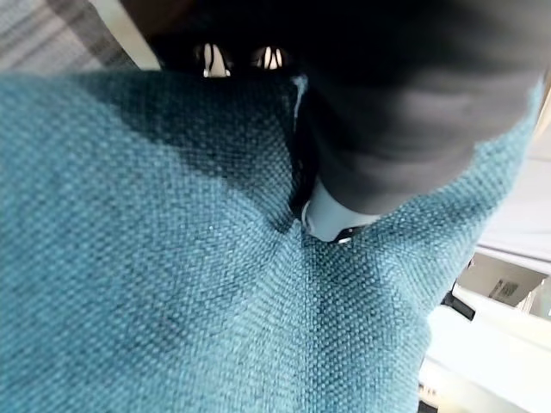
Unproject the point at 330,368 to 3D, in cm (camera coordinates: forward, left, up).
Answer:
(9.3, -1.7, -5.1)

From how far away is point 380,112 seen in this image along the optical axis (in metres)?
0.051

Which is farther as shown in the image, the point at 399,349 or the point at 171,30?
the point at 399,349

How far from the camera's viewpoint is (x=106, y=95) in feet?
0.217

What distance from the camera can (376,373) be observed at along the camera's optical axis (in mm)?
92

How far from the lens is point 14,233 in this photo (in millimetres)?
63

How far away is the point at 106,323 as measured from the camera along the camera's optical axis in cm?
7.2

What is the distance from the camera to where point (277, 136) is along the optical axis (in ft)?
0.265

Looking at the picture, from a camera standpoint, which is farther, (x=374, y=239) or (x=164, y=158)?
(x=374, y=239)

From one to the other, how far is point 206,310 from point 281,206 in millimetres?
39

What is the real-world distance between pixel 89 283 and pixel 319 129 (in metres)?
0.070

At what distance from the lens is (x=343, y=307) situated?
9.4cm

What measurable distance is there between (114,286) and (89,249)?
0.011m

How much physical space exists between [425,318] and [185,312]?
0.084 meters

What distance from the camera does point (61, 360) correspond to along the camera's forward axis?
0.068 m

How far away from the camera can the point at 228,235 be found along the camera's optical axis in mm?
80

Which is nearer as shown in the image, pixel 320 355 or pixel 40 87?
pixel 40 87

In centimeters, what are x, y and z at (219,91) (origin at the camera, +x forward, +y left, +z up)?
(7.4, 1.7, 3.6)

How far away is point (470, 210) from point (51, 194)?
12.0 centimetres

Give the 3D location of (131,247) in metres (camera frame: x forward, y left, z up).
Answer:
(0.072, 0.040, -0.007)
